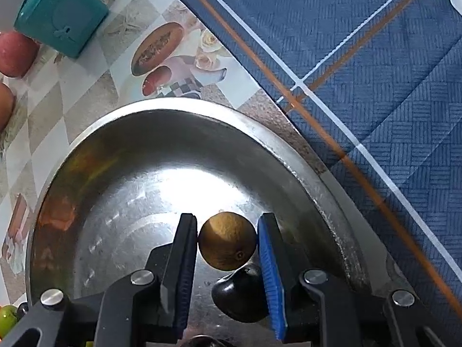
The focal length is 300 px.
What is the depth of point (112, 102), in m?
0.227
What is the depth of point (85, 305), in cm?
7.0
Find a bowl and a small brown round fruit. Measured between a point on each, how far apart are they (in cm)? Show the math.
Bowl: at (274, 143), depth ≈ 12.1 cm
Small brown round fruit: at (226, 247), depth ≈ 11.7 cm
Offset in the image plane ≈ 4.7 cm
Depth offset = 12.1 − 11.7 = 0.4 cm
Total distance = √(offset in the image plane² + depth offset²) = √(4.7² + 0.4²) = 4.7 cm
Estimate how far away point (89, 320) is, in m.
0.065
